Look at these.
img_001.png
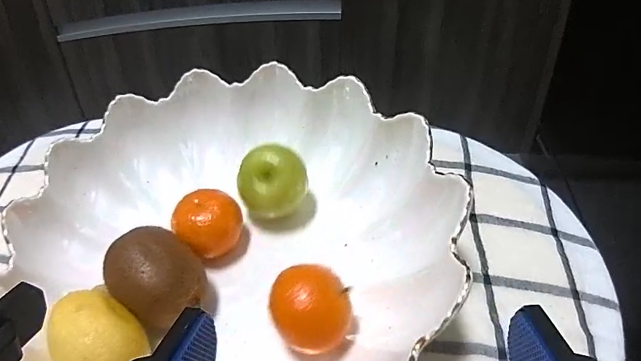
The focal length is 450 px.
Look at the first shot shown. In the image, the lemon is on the left.
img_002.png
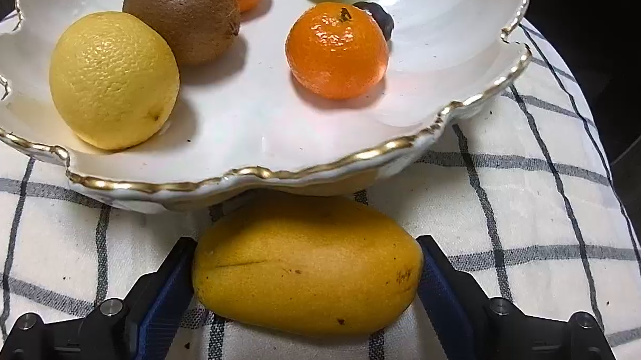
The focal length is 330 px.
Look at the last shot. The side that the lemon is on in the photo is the left.
